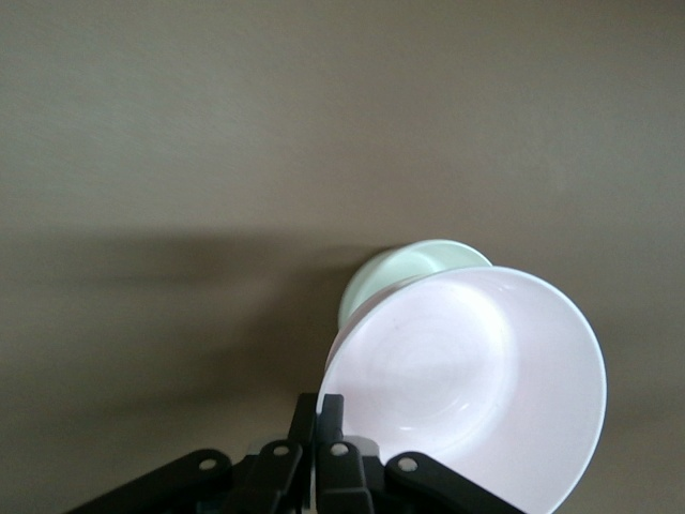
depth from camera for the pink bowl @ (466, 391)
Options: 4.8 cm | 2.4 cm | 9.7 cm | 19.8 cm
19.8 cm
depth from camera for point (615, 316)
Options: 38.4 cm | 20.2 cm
38.4 cm
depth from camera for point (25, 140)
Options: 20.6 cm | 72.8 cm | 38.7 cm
20.6 cm
